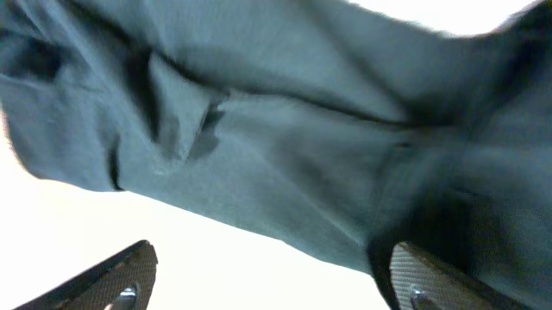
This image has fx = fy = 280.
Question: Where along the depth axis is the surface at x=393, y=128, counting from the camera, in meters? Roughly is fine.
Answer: About 0.14 m.

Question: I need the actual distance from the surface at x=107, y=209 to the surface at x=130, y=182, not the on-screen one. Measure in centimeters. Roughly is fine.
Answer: That's roughly 9 cm.

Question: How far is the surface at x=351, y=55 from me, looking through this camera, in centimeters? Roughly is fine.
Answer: I'd say 14 cm.

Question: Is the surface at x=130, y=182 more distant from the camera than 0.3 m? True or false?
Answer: False

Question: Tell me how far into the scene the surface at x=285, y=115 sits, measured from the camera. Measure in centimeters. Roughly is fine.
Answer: Estimated at 16 cm.

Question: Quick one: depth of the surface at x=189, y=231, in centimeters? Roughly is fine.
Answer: The camera is 25 cm from the surface at x=189, y=231.

